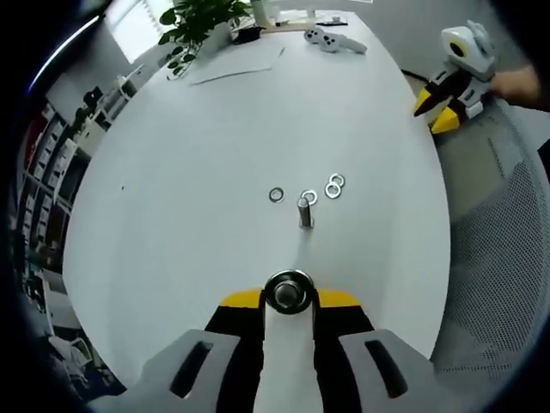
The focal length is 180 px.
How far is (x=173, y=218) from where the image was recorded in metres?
0.229

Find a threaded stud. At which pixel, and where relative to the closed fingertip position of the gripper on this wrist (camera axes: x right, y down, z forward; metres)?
(305, 211), offset (0.020, -0.049, 0.026)

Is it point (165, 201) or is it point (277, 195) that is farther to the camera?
point (165, 201)

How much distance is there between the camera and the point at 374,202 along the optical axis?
192mm

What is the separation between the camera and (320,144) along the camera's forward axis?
231 mm

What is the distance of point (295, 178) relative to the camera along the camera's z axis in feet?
0.717

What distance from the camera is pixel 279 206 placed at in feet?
0.686

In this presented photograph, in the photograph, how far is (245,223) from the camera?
0.208 m

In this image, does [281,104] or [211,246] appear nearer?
[211,246]

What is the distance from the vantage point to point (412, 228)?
0.570 feet

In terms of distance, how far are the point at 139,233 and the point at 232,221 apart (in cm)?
18.6

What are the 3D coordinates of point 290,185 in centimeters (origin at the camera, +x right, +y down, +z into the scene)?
(0.6, -2.9, 21.6)

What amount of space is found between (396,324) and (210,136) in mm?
379

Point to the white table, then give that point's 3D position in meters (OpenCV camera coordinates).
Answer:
(215, 129), at (-0.122, -0.140, 0.279)

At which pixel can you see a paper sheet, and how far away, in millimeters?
(236, 69), 367 millimeters

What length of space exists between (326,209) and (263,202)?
0.073 metres

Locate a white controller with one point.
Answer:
(331, 40)

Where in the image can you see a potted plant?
(202, 21)

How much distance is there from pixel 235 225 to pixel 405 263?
20.1 cm

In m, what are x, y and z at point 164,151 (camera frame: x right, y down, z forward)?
(-0.240, -0.116, 0.290)

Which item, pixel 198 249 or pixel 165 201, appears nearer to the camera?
pixel 198 249

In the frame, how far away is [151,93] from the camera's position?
479 millimetres
